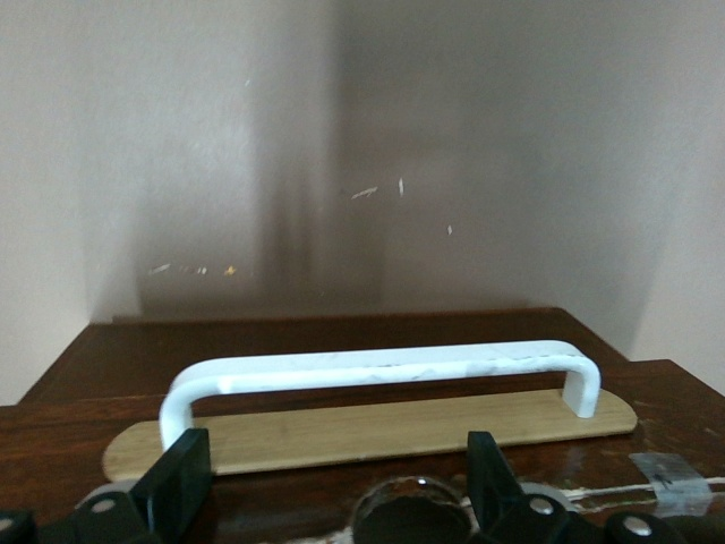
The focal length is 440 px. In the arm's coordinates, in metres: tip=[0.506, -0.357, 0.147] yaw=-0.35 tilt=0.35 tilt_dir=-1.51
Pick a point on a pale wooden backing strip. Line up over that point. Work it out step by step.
Pale wooden backing strip: pixel (374, 431)
Where the gripper would land: (337, 436)
Gap right in the picture ~ 0.014 m
Gap up in the picture ~ -0.004 m
Picture right, in the arm's axes = (cos(yaw), sin(yaw)) = (cos(-0.35), sin(-0.35)) = (0.939, -0.343)
Picture up, in the arm's axes = (-sin(yaw), cos(yaw)) = (0.343, 0.939)
Move = gap right * picture right + gap up * picture up = 0.014 * (0.939, -0.343) + (-0.004) * (0.343, 0.939) = (0.012, -0.009) m
Target = tip + move = (0.506, -0.357) + (0.012, -0.009) = (0.518, -0.366) m
Length of the move = sqrt(0.012**2 + (-0.009)**2) = 0.015 m
Lined up to begin with (within 0.02 m)? 0.015 < 0.02, so yes
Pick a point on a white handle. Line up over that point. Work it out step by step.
White handle: pixel (374, 375)
Where the gripper would land: (337, 436)
Gap right in the picture ~ 0.014 m
Gap up in the picture ~ 0.029 m
Picture right, in the arm's axes = (cos(yaw), sin(yaw)) = (cos(-0.35), sin(-0.35)) = (0.939, -0.343)
Picture up, in the arm's axes = (-sin(yaw), cos(yaw)) = (0.343, 0.939)
Move = gap right * picture right + gap up * picture up = 0.014 * (0.939, -0.343) + 0.029 * (0.343, 0.939) = (0.023, 0.022) m
Target = tip + move = (0.506, -0.357) + (0.023, 0.022) = (0.529, -0.335) m
Length of the move = sqrt(0.023**2 + 0.022**2) = 0.032 m
Lined up to begin with (within 0.02 m)? 0.032 >= 0.02, so no
